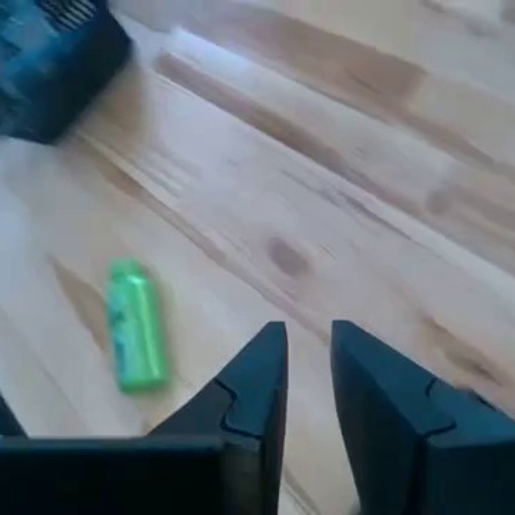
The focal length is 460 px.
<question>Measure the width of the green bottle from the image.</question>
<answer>About 3.6cm.</answer>
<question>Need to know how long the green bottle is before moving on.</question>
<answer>Roughly 10.0cm at its longest.</answer>
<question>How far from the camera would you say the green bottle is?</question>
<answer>It's roughly 32.6cm from the lens.</answer>
